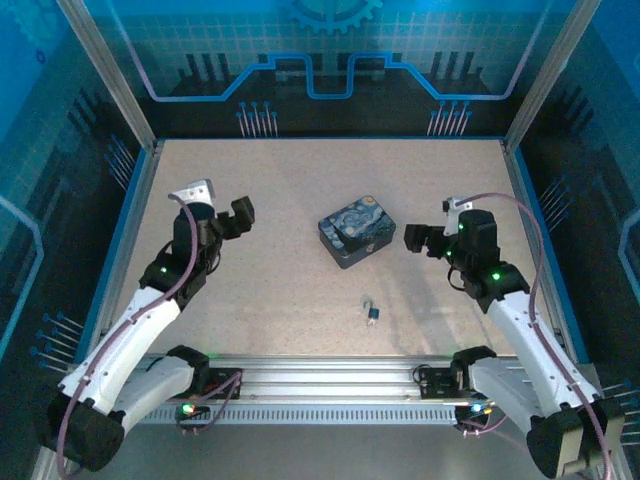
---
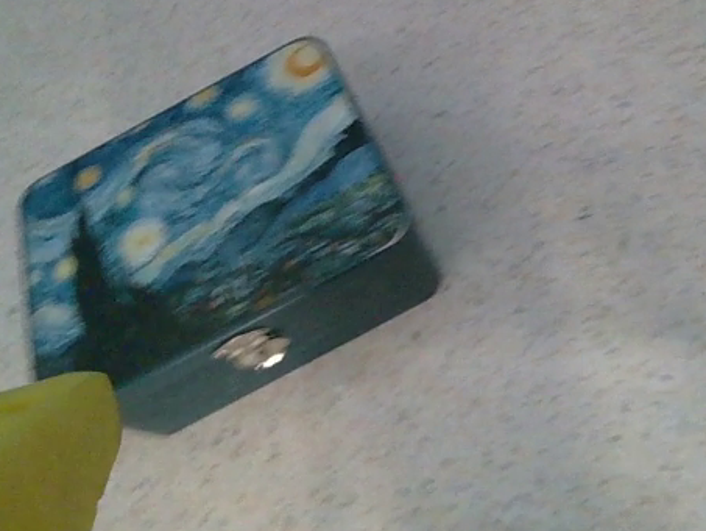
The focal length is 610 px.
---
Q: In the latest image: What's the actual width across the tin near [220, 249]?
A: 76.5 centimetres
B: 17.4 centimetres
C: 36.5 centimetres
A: B
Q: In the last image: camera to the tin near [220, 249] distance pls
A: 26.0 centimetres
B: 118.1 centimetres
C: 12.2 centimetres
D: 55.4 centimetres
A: A
